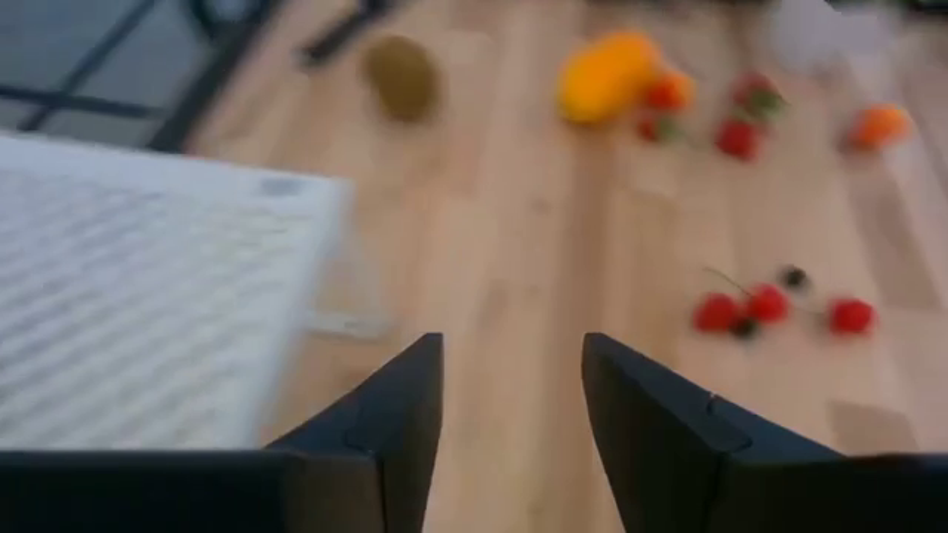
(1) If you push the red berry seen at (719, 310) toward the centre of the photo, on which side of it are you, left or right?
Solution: right
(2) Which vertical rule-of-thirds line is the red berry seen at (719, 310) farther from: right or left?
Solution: left
